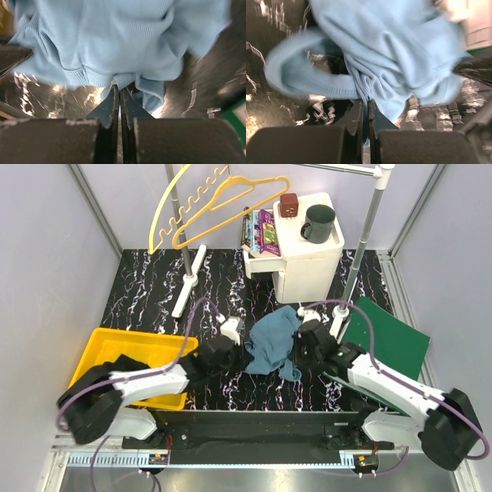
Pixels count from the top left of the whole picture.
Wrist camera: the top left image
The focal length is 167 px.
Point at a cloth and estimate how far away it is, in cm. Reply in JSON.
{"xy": [120, 23], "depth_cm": 16.0}
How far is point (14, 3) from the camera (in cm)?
21.0
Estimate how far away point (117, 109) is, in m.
0.092
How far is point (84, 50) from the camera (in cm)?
16.9
